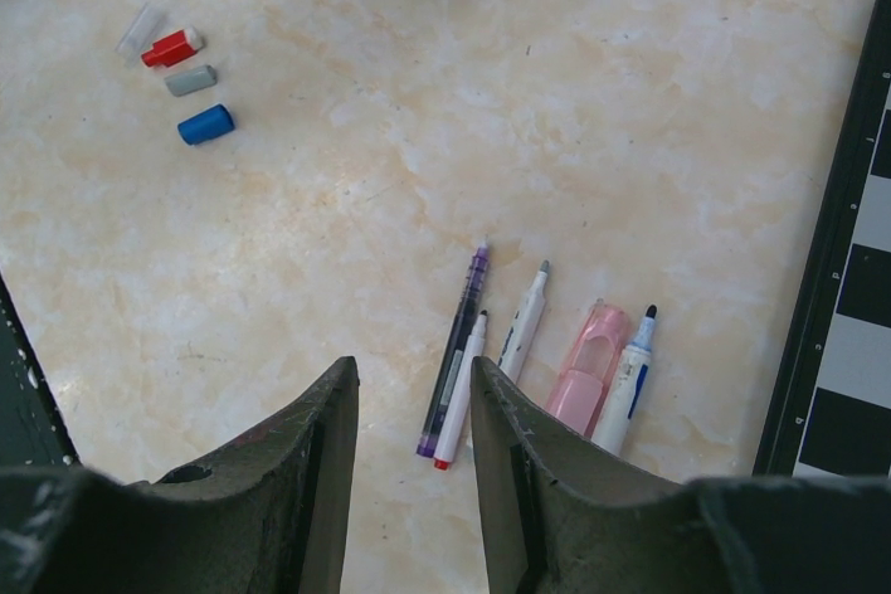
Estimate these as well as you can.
Q1. The grey pen cap seen at column 196, row 78: still ahead of the fingertips after they advance 0.4 metres in the direction they face? (Y/N)
A1. N.

Q2. The chessboard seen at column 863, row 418: still ahead of the fingertips after they advance 0.01 metres in the direction they face? (Y/N)
A2. Y.

Q3. need to line the fingers up with the grey pen cap seen at column 196, row 78, which way, left or right?
A3. left

Q4. Along the direction of approach, how far does the highlighter lie ahead of the tips? Use meters. Digits only.
A4. 0.058

Q5. For alignment with the chessboard, would you move the gripper left or right?
A5. right

